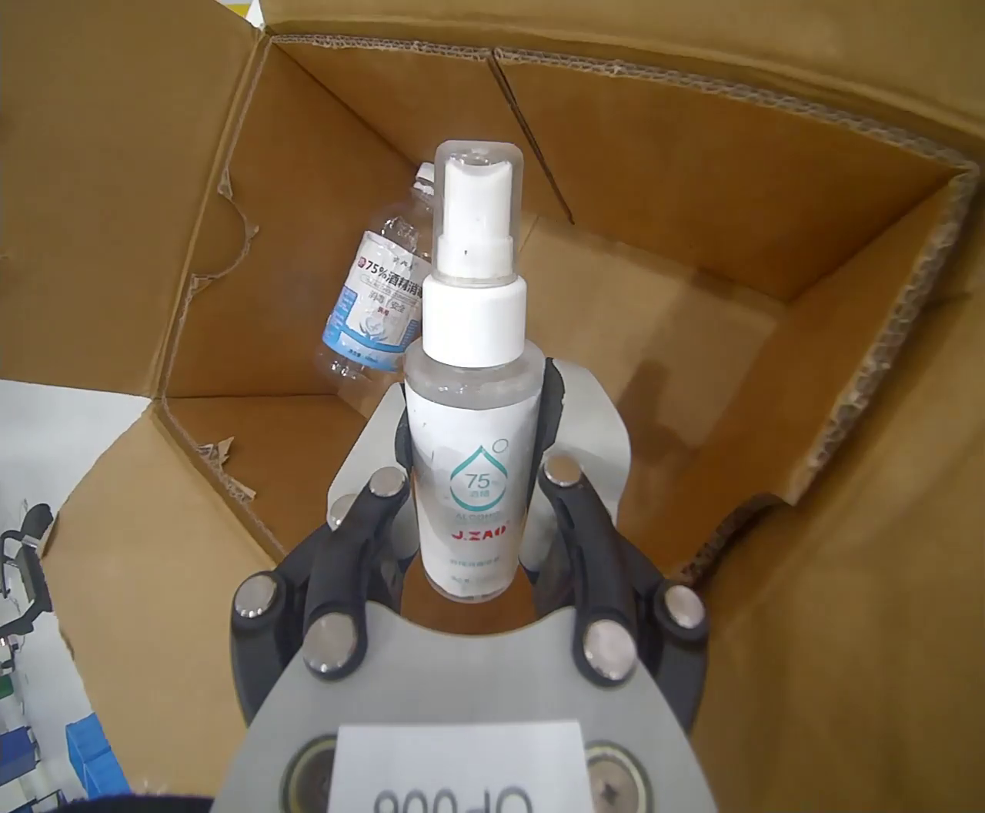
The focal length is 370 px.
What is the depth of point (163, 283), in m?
0.206
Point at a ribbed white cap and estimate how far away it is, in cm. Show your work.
Pixel: (470, 326)
Endpoints: (423, 321), (525, 323)
Size in pixels = √((525 − 423)² + (323 − 321)²) = 102 px
True size ≈ 2.8 cm
Distance = focal length × true size / size in pixels = 370 × 2.8 / 102 = 10.2 cm
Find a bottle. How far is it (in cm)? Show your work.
Pixel: (473, 373)
Endpoints: (404, 364), (541, 378)
Size in pixels = √((541 − 404)² + (378 − 364)²) = 138 px
True size ≈ 3.9 cm
Distance = focal length × true size / size in pixels = 370 × 3.9 / 138 = 10.5 cm
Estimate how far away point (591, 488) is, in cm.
8.3
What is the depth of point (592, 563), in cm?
6.9
